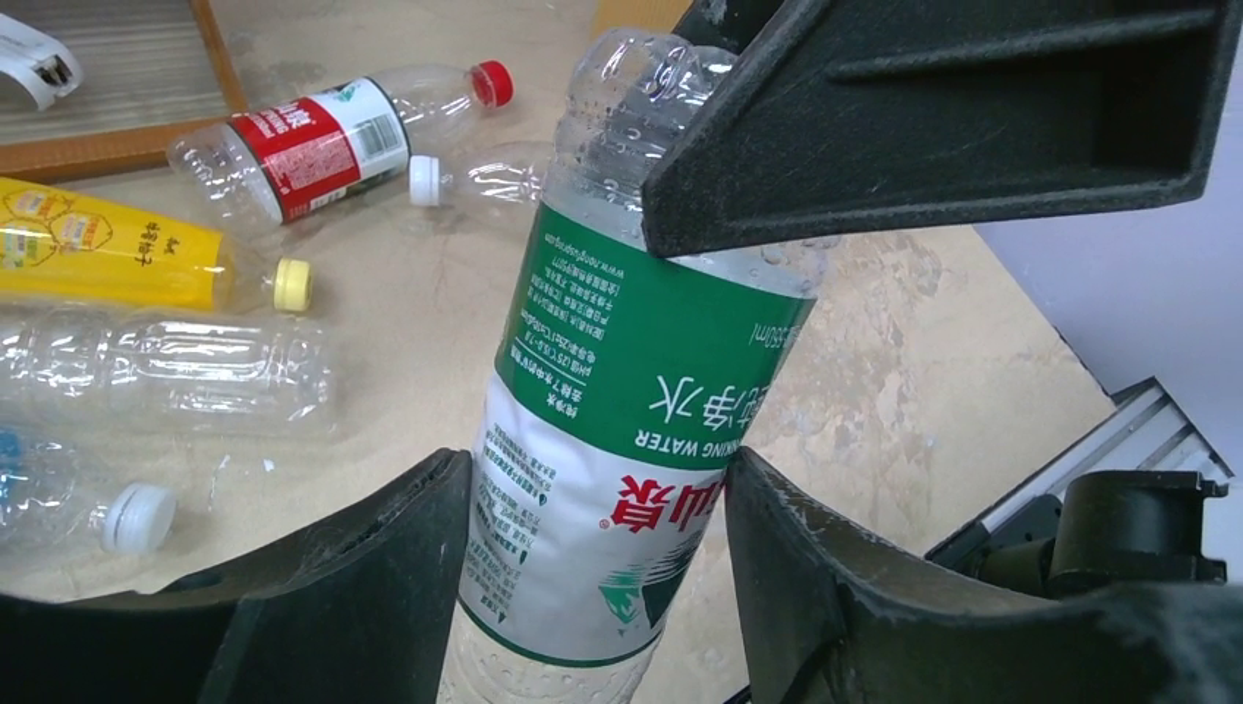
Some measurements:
Query: Does a band rising from the image's bottom edge touch the white cap located at x=144, y=506 before it touches the yellow bottle located at x=93, y=250?
Result: yes
Query: If the robot turns its camera a little to the left, does the yellow bottle located at x=93, y=250 move toward the middle of the view?
Result: yes
